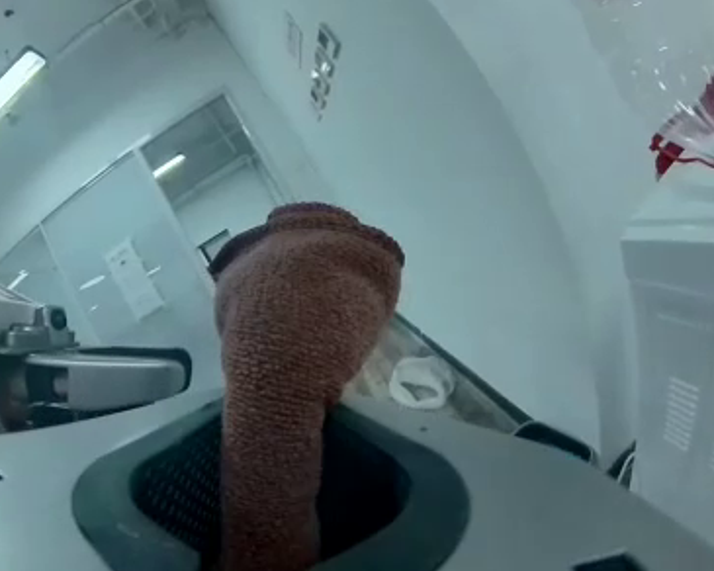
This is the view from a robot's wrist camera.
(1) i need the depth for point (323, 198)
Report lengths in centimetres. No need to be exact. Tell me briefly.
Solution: The camera is separated from point (323, 198) by 218 cm.
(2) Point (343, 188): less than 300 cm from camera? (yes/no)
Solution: Yes
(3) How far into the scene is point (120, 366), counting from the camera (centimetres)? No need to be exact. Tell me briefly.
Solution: Along the camera's viewing axis, point (120, 366) is 13 cm out.
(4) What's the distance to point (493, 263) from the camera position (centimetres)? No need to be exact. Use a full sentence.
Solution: From the look of it, point (493, 263) is 74 cm from the camera.
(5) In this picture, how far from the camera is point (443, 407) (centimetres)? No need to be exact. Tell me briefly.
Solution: The depth of point (443, 407) is 134 cm.
